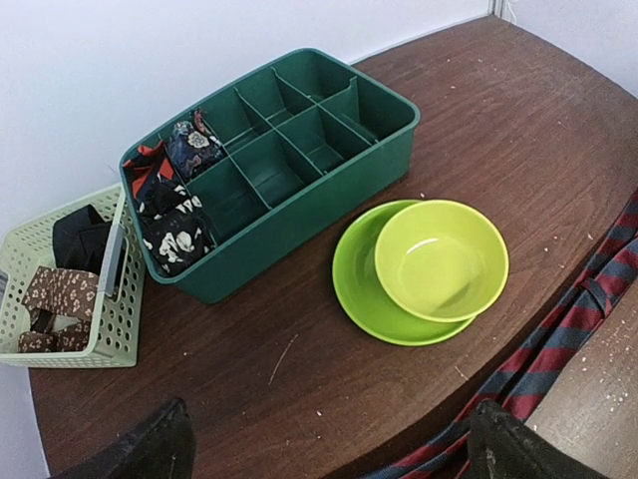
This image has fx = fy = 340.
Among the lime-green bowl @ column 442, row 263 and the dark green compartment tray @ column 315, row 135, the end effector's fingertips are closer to the lime-green bowl.
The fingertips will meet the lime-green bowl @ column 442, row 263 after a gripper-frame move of 4.1 in to the right, 2.0 in down and 8.2 in forward.
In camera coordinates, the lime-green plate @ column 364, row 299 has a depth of 12.0 in.
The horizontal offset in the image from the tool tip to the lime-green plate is 1.2 in to the right.
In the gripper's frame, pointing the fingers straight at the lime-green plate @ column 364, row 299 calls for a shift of 1.2 in to the right and 3.2 in down.
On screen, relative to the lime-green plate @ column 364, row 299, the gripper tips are lower.
